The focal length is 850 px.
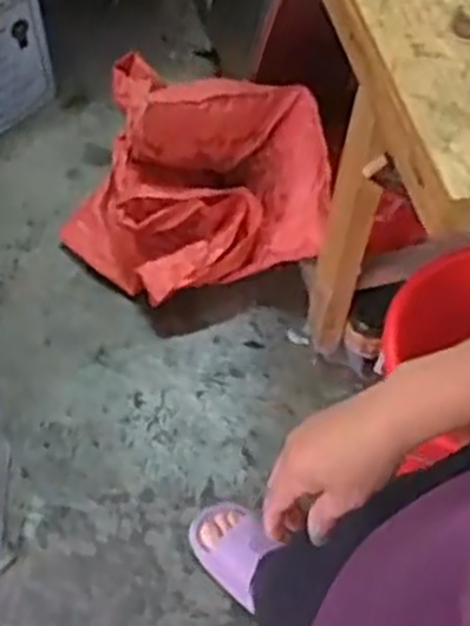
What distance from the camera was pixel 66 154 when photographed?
5.783 feet

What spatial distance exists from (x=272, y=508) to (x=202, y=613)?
2.636 ft

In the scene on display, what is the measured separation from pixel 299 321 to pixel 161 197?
1.122 feet

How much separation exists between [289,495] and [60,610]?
2.837 feet

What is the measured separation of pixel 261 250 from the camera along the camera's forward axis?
1.551 m

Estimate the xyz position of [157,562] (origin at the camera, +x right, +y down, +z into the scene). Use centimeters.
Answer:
(-12.7, 40.7, 136.7)

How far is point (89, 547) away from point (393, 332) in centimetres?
59.6

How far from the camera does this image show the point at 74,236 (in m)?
1.622

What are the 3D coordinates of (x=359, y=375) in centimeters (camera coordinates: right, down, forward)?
(21.7, 11.2, 153.8)

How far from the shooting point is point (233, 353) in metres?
1.554

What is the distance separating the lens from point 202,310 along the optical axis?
159.5cm

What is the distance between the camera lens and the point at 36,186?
5.660 ft

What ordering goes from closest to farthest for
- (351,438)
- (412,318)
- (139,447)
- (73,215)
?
(351,438)
(412,318)
(139,447)
(73,215)

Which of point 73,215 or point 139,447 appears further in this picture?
point 73,215

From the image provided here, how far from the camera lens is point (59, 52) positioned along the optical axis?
84.58 inches

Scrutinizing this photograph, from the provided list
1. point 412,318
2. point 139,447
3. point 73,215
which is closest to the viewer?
point 412,318

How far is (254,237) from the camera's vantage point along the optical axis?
1530 mm

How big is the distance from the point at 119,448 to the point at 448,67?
32.89 inches

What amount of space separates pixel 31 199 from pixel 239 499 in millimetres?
742

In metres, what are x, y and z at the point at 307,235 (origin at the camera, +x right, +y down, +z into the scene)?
(0.122, -0.131, 1.492)

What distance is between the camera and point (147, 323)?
1583mm
